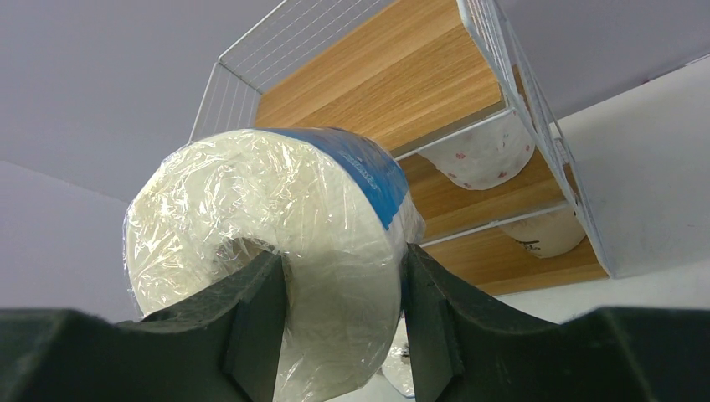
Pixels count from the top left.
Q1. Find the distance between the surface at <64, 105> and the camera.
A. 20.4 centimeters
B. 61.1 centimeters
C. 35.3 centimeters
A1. B

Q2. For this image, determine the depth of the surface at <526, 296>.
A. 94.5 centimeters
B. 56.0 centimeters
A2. B

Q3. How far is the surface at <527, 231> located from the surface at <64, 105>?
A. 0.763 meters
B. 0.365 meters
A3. A

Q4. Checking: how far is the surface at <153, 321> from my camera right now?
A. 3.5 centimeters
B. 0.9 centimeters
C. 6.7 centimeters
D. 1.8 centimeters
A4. C

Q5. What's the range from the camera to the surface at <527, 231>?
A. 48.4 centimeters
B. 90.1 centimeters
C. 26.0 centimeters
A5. A

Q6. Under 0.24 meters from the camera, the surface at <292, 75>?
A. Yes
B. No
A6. B

